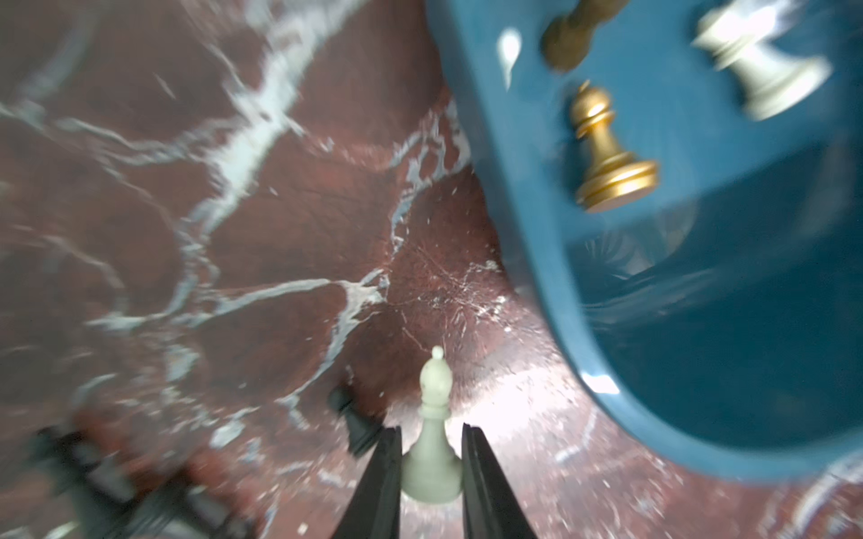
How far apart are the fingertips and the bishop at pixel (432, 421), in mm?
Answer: Close to 7 millimetres.
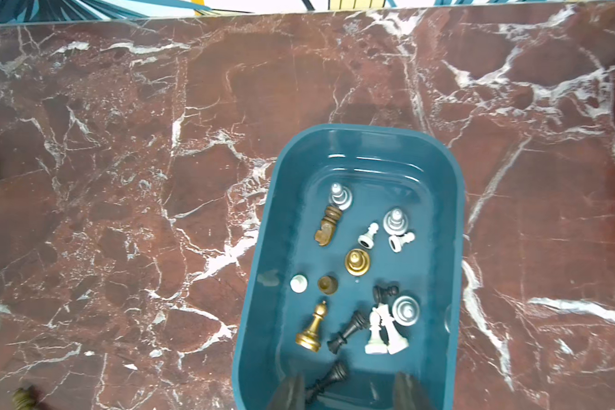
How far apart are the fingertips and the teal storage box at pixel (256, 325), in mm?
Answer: Close to 191 millimetres.
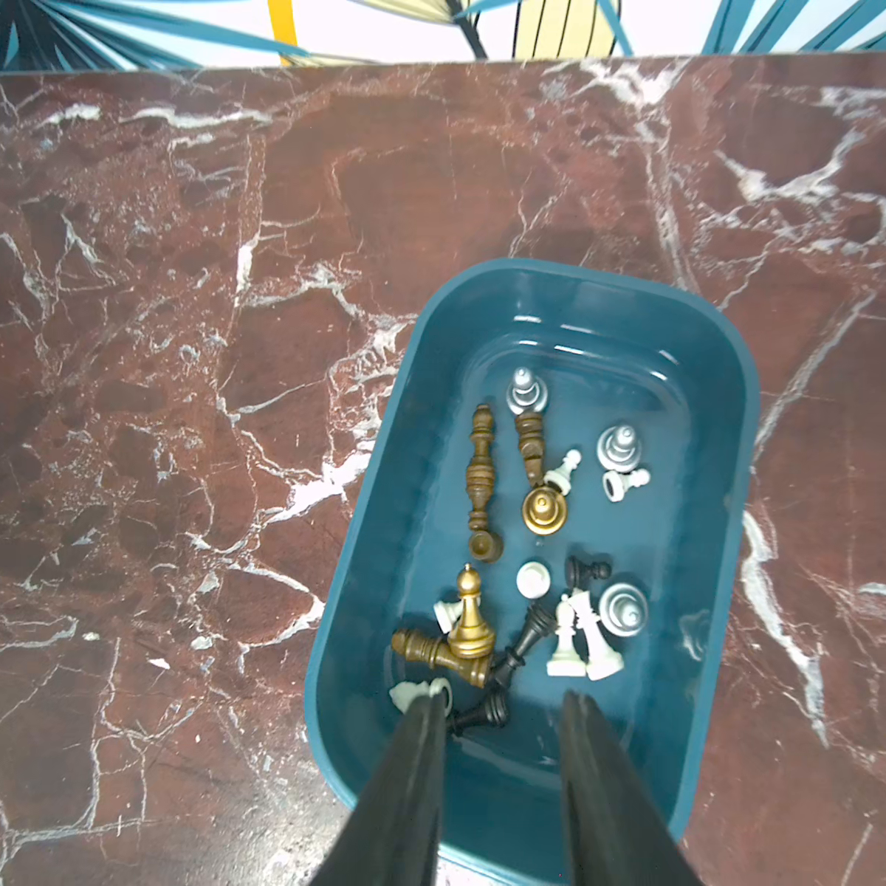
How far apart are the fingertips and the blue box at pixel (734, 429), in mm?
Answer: Close to 180 millimetres.
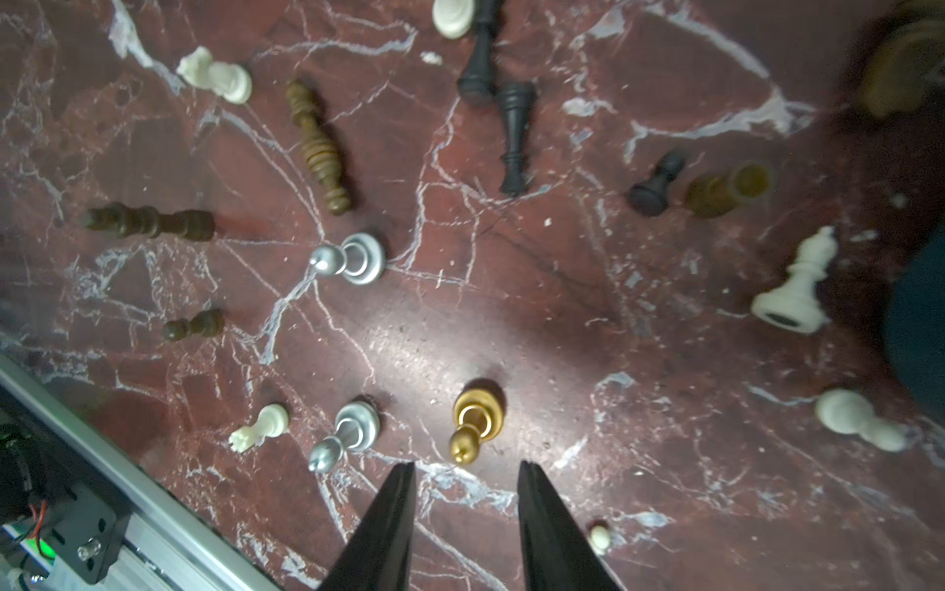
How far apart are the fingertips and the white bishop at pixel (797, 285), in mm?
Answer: Close to 139 millimetres.
